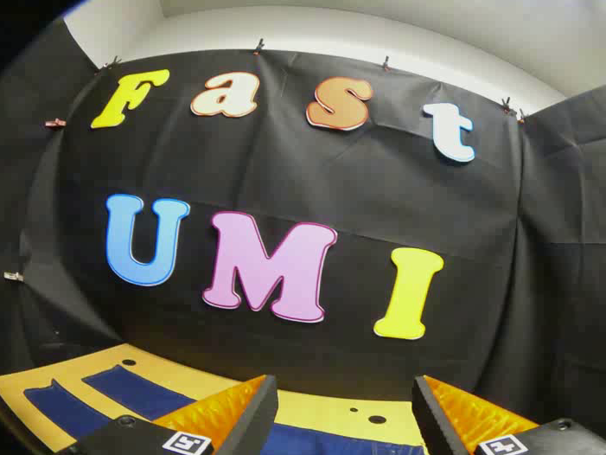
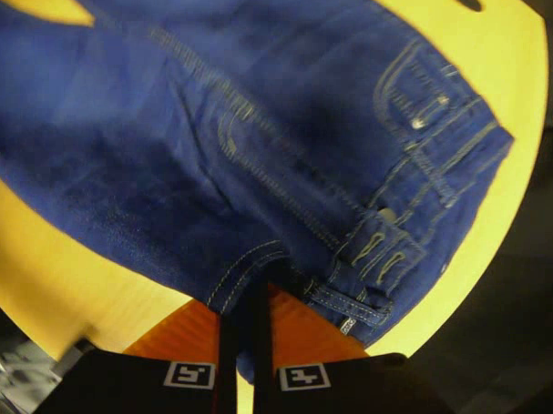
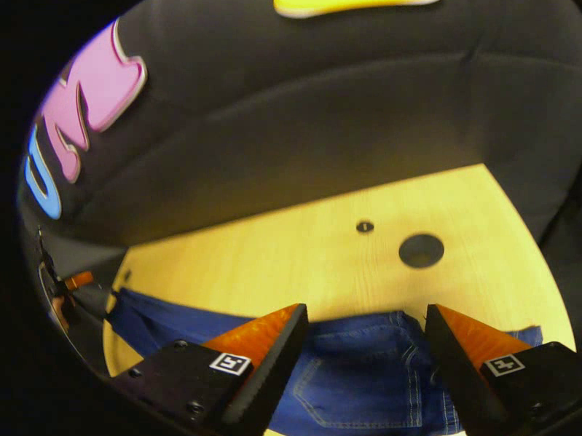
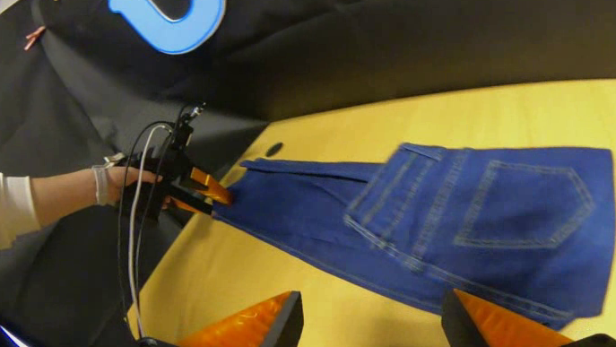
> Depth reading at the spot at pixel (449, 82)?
43.5 cm.
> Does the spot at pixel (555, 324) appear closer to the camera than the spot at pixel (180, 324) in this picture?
Yep.
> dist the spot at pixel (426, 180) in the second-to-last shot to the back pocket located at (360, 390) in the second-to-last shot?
35.6 cm.
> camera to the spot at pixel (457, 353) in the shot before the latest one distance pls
6.7 cm.
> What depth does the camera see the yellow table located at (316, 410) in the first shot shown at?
63.3 cm.
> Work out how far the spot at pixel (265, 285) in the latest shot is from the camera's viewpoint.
41.6 cm.
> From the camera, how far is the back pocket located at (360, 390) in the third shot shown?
16.6 cm.
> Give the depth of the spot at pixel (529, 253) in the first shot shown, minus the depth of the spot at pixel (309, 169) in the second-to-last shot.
34.6 cm.
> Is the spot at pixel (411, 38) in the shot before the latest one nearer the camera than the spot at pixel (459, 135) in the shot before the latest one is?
Yep.
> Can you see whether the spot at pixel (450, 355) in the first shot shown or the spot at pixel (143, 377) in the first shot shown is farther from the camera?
The spot at pixel (450, 355) in the first shot shown.
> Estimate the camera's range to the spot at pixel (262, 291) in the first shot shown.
74.2 cm.
